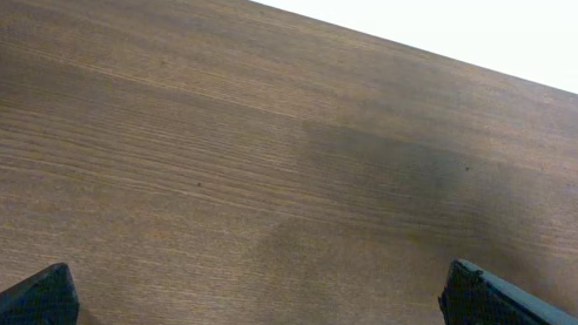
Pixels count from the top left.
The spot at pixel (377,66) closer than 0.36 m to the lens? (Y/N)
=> N.
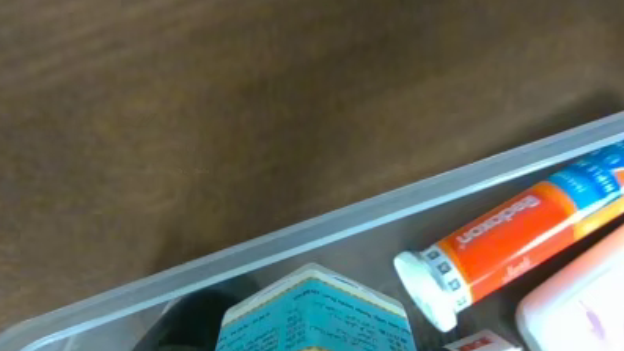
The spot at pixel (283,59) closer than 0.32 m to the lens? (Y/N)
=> Y.
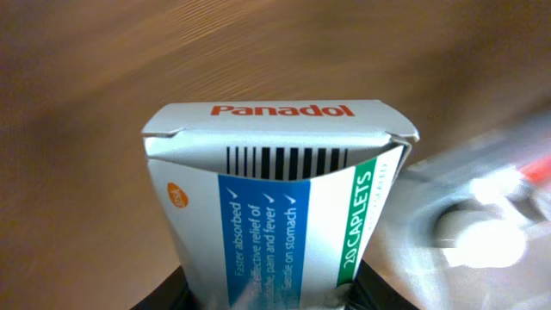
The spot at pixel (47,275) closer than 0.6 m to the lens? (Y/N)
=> Y.
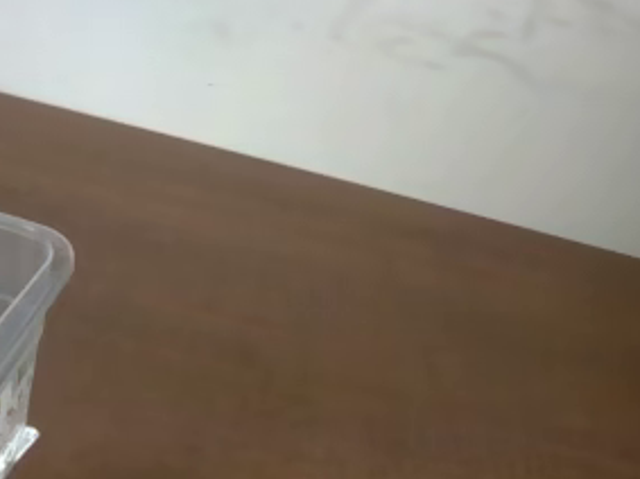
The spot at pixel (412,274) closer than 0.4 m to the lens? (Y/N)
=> N.
